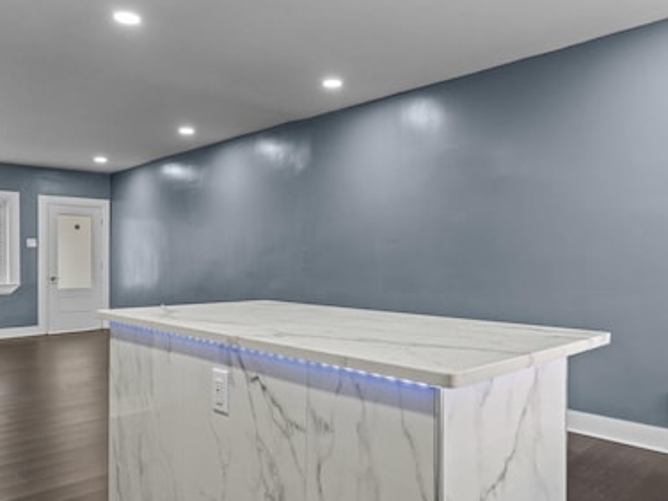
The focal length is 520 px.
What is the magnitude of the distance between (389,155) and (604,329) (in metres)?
2.20

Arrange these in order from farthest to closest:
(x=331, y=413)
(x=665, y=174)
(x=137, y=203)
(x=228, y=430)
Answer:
1. (x=137, y=203)
2. (x=665, y=174)
3. (x=228, y=430)
4. (x=331, y=413)

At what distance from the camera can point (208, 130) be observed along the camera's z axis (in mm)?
5801

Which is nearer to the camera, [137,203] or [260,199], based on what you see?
[260,199]

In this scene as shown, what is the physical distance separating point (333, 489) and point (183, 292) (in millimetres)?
5982

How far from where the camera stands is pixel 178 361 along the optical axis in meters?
1.79

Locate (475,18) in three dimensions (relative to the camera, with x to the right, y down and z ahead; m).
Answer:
(0.84, -1.37, 3.06)

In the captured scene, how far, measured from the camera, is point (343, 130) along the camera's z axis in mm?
4921

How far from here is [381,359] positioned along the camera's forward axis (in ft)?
3.70

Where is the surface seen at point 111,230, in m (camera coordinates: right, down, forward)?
(-3.64, -0.33, 8.53)

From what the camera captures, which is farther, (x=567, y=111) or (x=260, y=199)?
(x=260, y=199)

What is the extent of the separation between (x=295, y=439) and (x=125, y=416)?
101cm

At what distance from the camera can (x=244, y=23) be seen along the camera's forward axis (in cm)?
315

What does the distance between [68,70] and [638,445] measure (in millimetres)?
4689

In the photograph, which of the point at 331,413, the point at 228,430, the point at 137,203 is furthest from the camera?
the point at 137,203

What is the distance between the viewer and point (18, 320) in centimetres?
764

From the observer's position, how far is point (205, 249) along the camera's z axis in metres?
6.54

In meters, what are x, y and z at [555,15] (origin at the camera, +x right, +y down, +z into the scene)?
(1.29, -1.37, 3.01)

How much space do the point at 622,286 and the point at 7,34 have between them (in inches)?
164

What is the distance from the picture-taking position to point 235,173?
20.2 ft

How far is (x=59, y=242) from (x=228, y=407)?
25.5 ft

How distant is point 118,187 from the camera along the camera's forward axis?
8386 millimetres

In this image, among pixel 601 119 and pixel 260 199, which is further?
pixel 260 199
